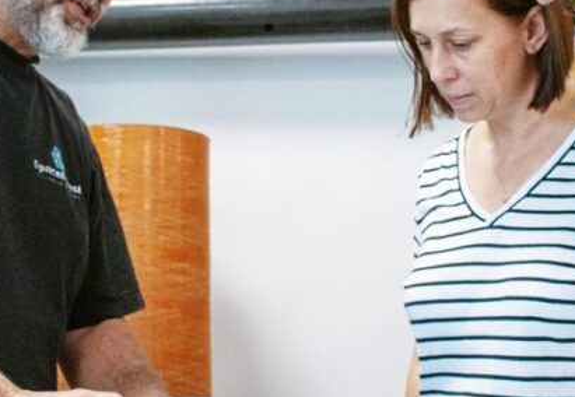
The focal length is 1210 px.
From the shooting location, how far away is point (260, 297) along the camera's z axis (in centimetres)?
265

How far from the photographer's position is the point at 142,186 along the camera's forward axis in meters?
2.33

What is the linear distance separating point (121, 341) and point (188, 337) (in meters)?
0.59

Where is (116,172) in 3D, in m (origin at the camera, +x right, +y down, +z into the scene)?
(-0.33, -0.05, 2.34)

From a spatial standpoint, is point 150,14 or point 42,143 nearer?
point 42,143

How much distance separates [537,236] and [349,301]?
3.87 feet

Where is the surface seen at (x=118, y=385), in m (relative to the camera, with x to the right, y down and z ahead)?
(-0.23, 0.25, 1.68)

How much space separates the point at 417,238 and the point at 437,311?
17 cm

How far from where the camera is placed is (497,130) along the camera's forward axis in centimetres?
166

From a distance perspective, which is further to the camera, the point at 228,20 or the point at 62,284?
the point at 228,20

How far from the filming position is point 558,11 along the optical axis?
162 centimetres

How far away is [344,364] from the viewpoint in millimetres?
2616

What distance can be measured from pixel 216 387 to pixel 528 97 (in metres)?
1.24

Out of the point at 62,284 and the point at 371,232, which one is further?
the point at 371,232

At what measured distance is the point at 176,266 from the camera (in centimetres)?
232

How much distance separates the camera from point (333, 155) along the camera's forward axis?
2703 millimetres

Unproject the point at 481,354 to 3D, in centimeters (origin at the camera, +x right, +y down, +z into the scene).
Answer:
(24, 19, 149)

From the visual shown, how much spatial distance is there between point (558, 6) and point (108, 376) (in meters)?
0.80

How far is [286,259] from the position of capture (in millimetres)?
2670

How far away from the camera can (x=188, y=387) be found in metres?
2.28

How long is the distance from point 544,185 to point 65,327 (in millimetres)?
663
